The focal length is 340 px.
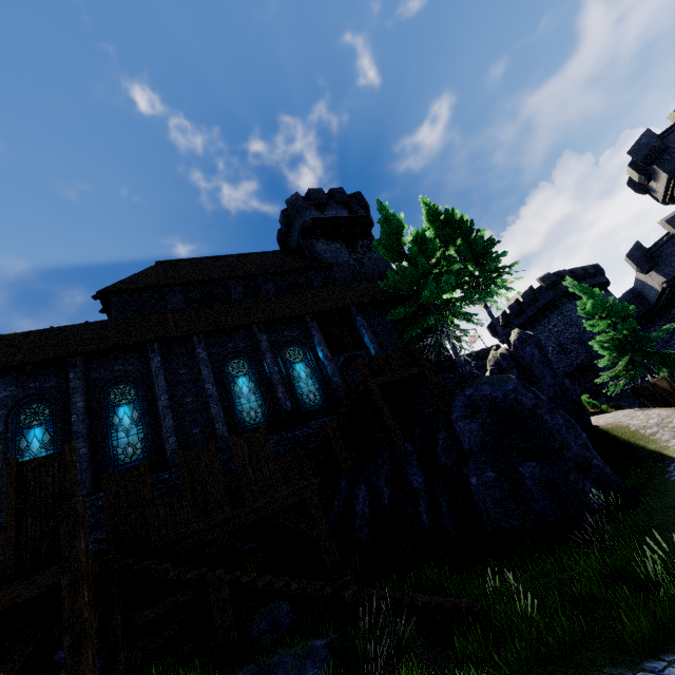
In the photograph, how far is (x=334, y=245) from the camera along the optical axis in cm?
2845

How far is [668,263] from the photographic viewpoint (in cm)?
2398

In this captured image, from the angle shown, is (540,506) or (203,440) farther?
(203,440)

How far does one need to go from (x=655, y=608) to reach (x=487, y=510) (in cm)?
777

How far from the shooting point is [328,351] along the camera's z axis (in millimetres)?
18203

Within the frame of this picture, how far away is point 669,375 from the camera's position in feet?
59.2

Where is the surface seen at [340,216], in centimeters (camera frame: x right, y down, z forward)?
(23, -1063, 2970)

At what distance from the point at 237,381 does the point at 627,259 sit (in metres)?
29.9

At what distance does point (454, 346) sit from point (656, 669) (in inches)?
522

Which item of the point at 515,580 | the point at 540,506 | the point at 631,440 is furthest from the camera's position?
the point at 631,440

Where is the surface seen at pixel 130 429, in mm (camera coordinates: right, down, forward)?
(-8621, 3839, 14039)

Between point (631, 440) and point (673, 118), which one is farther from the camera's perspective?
point (673, 118)

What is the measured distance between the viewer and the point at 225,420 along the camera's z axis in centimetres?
1520

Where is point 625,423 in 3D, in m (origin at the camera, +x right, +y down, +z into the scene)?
(16.55, 4.93, 19.36)

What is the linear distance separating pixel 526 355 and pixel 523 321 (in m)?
28.2

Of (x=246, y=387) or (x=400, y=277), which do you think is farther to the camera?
(x=400, y=277)

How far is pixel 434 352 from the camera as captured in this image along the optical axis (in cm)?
1941

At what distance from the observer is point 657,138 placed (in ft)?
77.3

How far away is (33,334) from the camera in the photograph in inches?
635

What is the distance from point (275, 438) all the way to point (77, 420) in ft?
25.4

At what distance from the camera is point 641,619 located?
561 cm

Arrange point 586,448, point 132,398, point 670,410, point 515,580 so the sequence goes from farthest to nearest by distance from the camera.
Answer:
point 670,410 → point 132,398 → point 586,448 → point 515,580

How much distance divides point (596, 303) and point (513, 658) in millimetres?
25417
